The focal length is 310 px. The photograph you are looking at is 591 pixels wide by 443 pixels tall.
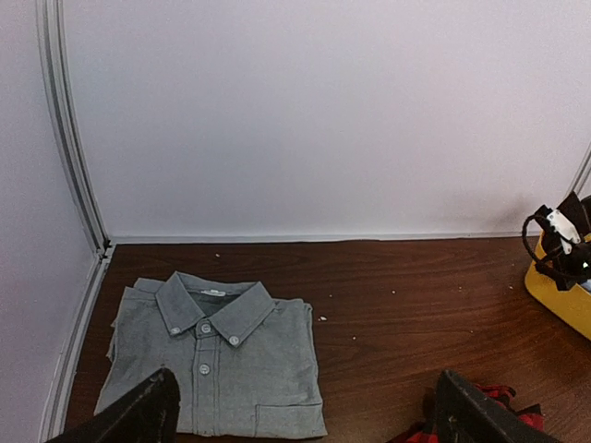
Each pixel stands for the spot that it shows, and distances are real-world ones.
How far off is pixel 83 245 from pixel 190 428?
1.299ft

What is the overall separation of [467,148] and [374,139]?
20.6cm

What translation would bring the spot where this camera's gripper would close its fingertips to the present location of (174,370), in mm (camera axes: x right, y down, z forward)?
(-152, 111, 225)

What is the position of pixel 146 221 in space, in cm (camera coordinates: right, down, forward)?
(-29.6, -1.9, 53.4)

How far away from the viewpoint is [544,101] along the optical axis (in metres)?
0.490

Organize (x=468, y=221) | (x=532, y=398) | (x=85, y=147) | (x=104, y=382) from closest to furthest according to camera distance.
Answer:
1. (x=104, y=382)
2. (x=532, y=398)
3. (x=85, y=147)
4. (x=468, y=221)

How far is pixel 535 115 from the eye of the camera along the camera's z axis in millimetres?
510

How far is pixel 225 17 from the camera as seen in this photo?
0.353 m

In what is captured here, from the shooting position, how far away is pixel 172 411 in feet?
0.283

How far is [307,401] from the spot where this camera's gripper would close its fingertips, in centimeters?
25.6

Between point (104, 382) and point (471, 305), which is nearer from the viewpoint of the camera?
point (104, 382)

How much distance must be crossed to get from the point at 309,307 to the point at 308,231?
190 millimetres

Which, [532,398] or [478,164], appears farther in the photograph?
[478,164]

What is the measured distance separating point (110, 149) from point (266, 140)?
0.267 m

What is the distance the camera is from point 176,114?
1.409 ft

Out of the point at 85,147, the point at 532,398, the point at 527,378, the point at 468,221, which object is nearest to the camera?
the point at 532,398

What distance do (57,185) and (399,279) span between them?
0.604 meters

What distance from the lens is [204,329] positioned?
36.4 cm

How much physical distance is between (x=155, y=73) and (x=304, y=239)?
1.288 feet

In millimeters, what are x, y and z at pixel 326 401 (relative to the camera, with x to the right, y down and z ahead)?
(29, 213, 348)

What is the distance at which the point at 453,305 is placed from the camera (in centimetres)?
49.1

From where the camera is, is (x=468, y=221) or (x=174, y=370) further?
(x=468, y=221)

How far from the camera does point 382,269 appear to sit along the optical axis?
1.795 ft

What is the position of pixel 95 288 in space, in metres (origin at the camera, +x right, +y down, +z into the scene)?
(-0.353, 0.098, 0.440)

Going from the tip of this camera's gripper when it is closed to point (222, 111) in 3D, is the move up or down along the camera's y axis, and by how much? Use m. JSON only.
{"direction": "up", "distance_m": 0.236}

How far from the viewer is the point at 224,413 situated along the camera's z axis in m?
0.288

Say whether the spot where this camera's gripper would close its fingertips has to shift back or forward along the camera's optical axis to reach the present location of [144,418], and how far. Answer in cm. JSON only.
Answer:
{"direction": "back", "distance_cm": 2.4}
